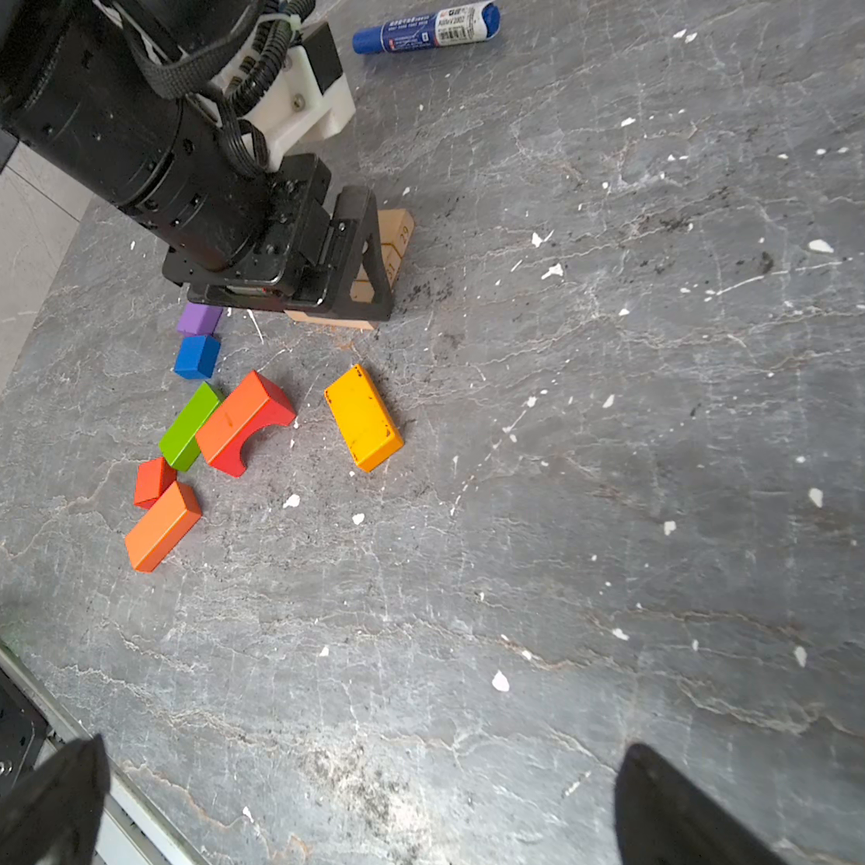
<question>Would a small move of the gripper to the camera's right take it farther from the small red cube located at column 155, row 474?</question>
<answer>yes</answer>
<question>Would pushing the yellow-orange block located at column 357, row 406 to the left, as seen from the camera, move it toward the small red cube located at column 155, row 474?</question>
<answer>yes</answer>
